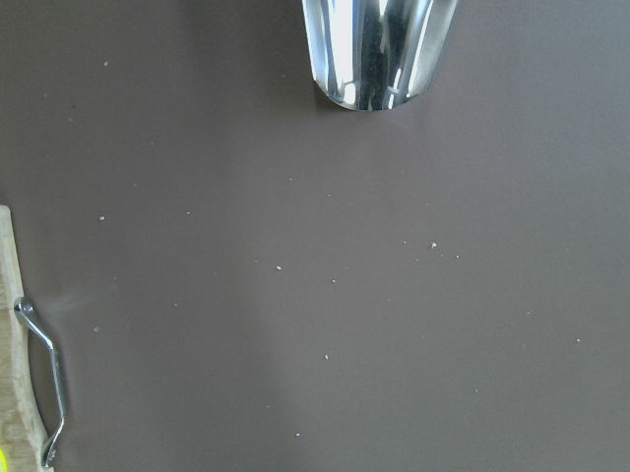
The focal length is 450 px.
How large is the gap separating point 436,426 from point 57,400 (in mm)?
261

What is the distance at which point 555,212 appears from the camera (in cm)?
29.8

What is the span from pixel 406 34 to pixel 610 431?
30.5 centimetres

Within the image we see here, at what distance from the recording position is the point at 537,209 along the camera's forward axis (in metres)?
0.298

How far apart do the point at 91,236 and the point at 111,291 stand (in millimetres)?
39

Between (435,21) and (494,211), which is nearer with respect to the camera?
(435,21)

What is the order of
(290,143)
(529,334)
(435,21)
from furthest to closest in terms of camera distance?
(529,334)
(290,143)
(435,21)

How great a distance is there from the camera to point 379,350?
0.309 m

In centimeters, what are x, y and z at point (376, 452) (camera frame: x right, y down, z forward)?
(4.2, 15.4, 32.0)

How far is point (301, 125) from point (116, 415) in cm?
23.4

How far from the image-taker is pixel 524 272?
0.303 meters

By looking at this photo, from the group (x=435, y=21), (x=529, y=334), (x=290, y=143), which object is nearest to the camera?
(x=435, y=21)

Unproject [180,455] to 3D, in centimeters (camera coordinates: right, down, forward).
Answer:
(-9.5, 15.5, 31.8)

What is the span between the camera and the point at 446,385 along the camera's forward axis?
31.4 cm

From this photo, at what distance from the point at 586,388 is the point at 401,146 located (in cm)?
21.3

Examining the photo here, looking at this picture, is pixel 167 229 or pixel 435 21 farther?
pixel 167 229

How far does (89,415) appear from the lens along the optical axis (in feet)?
1.025

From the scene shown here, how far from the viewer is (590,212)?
0.298 metres

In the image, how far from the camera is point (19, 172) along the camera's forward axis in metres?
0.289

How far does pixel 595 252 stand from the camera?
30.2 cm

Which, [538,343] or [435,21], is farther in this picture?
[538,343]

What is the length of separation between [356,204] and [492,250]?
0.313ft

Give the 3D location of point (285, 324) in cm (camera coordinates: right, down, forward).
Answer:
(-2.0, 6.1, 30.6)
